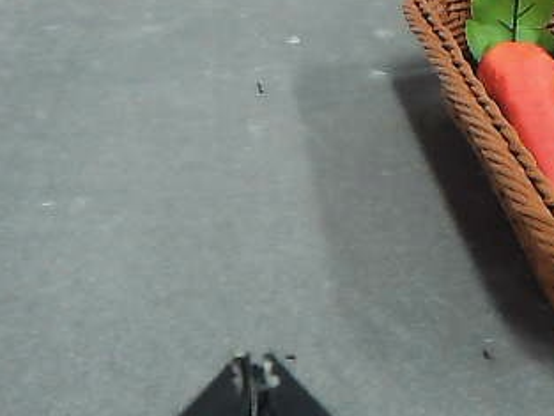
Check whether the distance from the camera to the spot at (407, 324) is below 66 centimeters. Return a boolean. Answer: True
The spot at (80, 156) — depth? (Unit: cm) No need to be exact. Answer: ~43 centimeters.
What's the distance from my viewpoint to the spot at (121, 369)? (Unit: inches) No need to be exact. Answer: ~12 inches.
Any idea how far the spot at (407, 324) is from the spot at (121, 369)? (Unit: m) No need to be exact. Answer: ~0.11 meters.
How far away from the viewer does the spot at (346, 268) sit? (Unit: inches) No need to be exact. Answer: ~14 inches.
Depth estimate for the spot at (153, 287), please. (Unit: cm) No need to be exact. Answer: ~34 centimeters.
